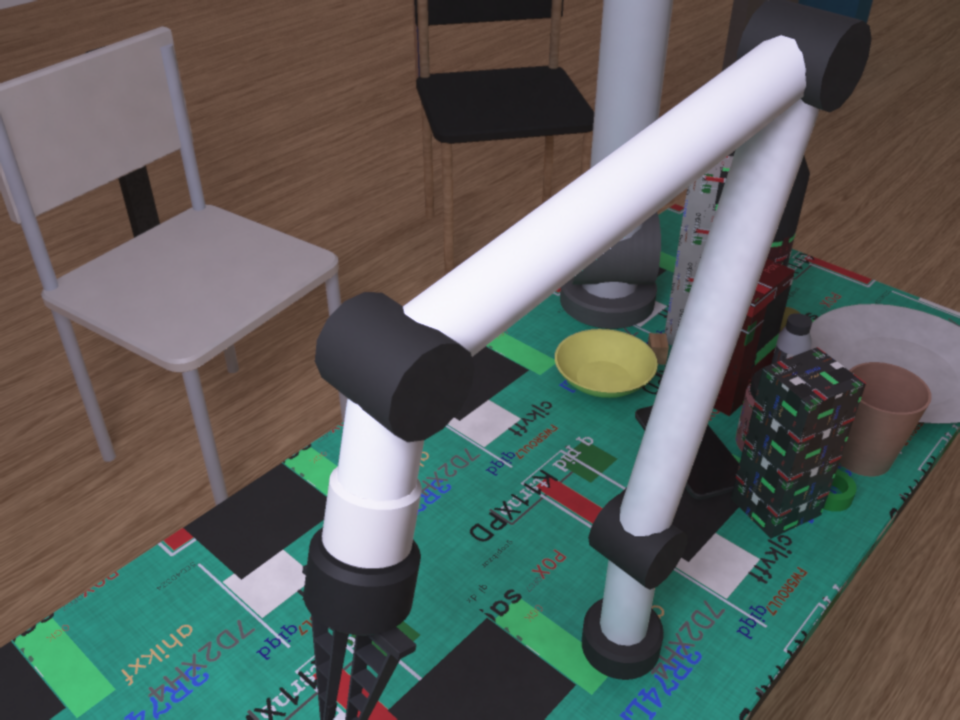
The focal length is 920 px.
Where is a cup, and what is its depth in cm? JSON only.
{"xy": [882, 427], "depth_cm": 101.1}
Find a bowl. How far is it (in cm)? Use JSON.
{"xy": [605, 362], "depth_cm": 122.9}
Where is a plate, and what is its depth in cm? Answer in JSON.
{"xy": [898, 345], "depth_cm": 126.0}
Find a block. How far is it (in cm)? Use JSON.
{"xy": [659, 346], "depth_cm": 121.7}
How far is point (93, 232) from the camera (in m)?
2.85
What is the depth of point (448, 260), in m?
2.58
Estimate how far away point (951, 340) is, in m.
1.25
